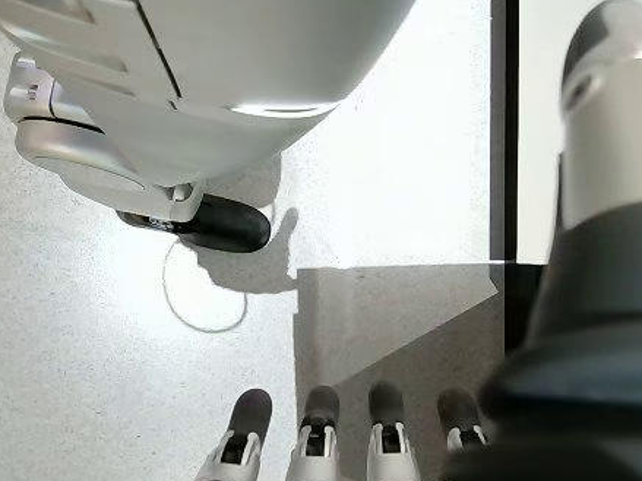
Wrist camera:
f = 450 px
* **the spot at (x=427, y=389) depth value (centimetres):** 65.2
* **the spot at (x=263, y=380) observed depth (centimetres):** 61.6
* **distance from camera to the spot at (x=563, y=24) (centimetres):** 55.8
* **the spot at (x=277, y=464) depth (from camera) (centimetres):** 62.0
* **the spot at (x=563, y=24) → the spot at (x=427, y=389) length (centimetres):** 51.3
